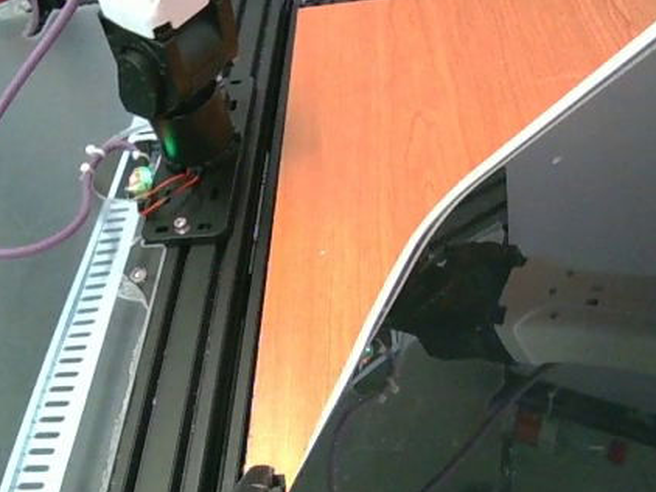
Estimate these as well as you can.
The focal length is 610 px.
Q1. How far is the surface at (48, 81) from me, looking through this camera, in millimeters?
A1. I'd estimate 660 mm.

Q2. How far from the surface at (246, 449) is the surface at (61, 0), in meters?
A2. approx 0.653 m

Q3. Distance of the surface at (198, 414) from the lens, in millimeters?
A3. Roughly 384 mm from the viewpoint.

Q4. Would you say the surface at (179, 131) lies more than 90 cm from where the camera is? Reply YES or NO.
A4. NO

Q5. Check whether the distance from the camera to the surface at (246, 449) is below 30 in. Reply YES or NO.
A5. YES

